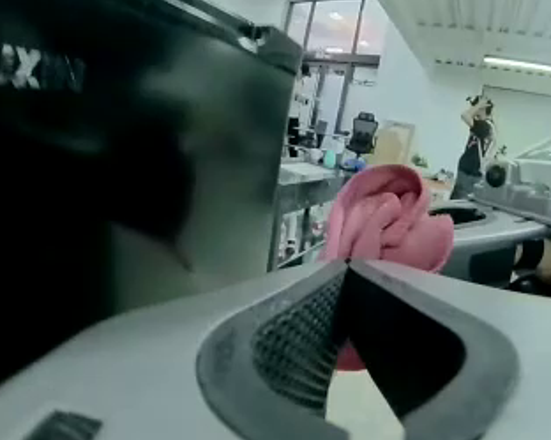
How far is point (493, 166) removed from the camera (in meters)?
0.171

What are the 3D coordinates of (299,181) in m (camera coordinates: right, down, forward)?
(0.109, -0.179, 1.262)

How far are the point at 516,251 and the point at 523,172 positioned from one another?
6.9 centimetres

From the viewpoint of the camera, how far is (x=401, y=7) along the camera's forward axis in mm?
2185

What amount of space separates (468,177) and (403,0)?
87.90 inches

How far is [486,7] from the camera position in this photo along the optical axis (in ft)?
5.682

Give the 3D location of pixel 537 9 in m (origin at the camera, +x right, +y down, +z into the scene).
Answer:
(2.752, -2.061, 1.339)

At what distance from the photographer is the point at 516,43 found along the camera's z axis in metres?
2.105

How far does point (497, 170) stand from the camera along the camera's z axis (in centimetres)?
16.8

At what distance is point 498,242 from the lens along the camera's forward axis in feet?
0.427

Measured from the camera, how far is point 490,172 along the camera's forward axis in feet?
0.568

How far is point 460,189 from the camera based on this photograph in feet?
7.779

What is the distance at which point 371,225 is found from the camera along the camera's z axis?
0.148 meters

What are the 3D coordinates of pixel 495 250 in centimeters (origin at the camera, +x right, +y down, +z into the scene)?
(13.0, 2.8, 13.4)
